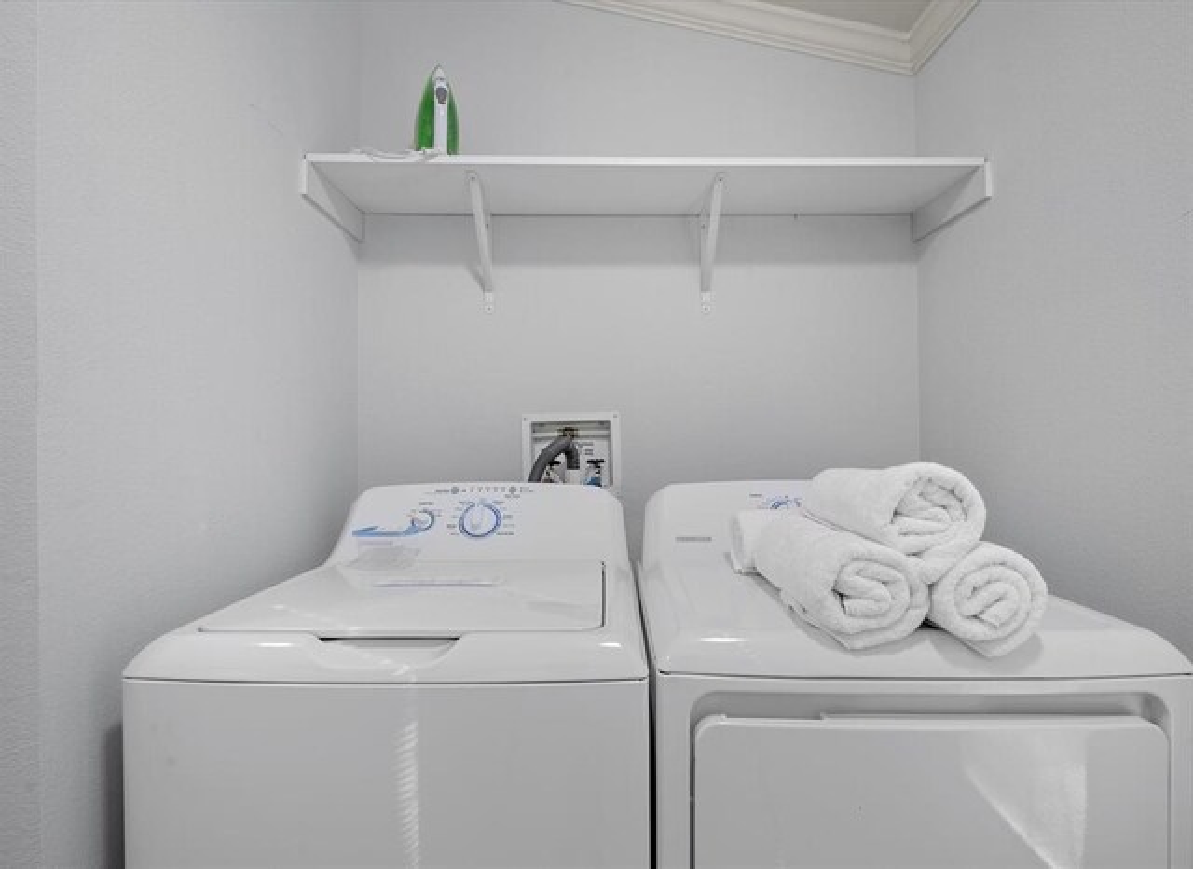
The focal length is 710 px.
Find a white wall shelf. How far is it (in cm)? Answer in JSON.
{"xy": [644, 193], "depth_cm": 159.2}
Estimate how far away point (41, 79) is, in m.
0.85
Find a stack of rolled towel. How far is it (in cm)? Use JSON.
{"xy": [891, 560], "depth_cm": 85.9}
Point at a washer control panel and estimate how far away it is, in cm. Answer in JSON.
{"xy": [483, 517], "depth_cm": 137.1}
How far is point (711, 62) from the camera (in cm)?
177.5
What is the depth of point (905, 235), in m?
1.78
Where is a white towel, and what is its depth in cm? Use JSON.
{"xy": [905, 510], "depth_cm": 89.9}
